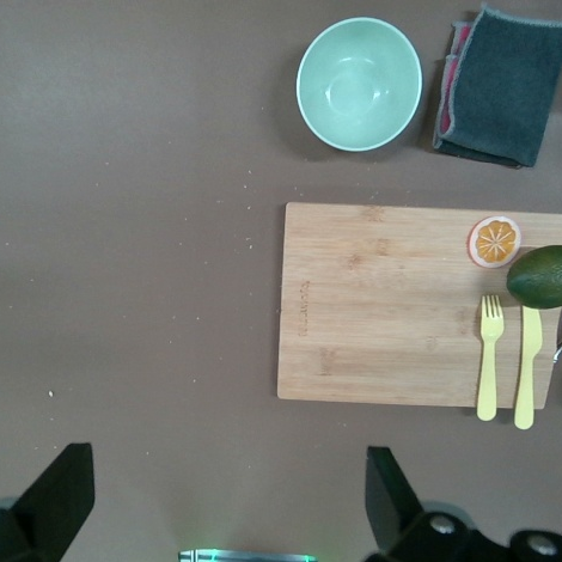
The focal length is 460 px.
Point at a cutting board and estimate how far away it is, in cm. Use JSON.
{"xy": [383, 289], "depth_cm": 53.0}
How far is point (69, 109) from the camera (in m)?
0.505
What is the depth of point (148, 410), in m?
0.595
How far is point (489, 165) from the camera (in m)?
0.506
